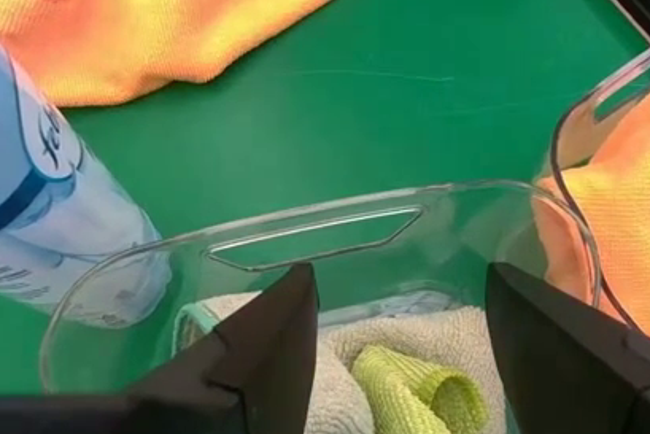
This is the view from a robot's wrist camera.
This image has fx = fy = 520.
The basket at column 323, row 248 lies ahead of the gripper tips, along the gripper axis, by 151mm.
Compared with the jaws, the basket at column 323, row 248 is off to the left.
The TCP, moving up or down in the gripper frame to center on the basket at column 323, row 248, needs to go 60mm down.
